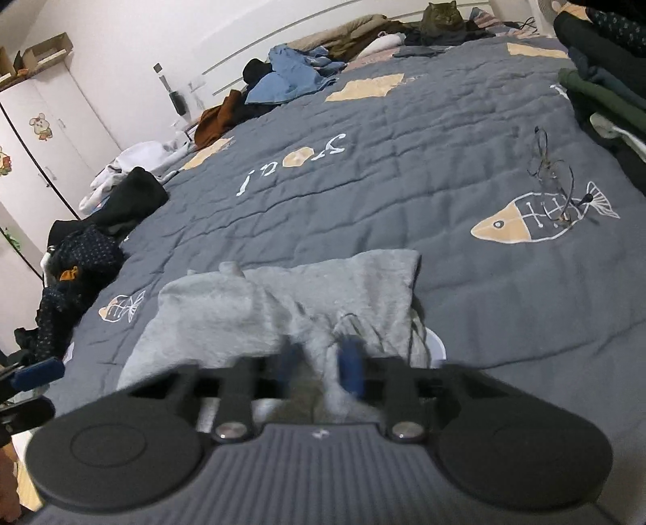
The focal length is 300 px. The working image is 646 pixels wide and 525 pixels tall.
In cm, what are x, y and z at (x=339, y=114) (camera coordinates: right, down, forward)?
(4.1, -32.5, 56.4)

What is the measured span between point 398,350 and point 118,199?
803 mm

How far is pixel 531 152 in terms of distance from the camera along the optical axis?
0.798 ft

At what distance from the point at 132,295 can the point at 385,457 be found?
0.480m

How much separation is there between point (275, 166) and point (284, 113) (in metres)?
0.416

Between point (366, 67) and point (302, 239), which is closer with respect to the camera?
point (302, 239)

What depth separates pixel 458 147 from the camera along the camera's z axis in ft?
1.002

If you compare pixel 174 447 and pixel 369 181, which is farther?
pixel 369 181

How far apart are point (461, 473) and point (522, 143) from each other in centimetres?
34.8

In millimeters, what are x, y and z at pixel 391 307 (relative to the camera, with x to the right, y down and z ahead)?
(46, 23, 186)

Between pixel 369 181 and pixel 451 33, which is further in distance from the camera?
pixel 451 33

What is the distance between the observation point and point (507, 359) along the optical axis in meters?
0.141

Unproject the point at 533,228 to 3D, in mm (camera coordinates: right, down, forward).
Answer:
(165, -33, 188)

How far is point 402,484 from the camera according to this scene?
0.132 feet

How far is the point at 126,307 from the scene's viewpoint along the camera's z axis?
0.393 meters

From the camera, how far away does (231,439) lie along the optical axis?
0.172 feet

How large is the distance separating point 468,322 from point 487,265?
0.049 metres

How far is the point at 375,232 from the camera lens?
0.271 meters

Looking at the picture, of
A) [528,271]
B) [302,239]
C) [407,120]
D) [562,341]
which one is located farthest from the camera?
[407,120]

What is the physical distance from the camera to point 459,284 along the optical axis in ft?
0.632

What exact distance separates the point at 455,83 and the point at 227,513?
639 mm

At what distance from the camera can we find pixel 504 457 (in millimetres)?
41

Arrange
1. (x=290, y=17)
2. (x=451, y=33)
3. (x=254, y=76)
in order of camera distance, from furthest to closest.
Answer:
(x=290, y=17), (x=254, y=76), (x=451, y=33)
